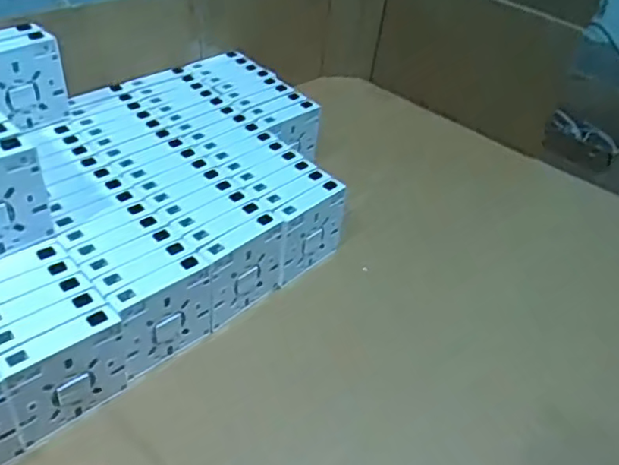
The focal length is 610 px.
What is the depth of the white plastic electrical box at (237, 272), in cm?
55.2
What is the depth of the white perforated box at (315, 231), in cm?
60.0
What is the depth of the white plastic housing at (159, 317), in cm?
50.1
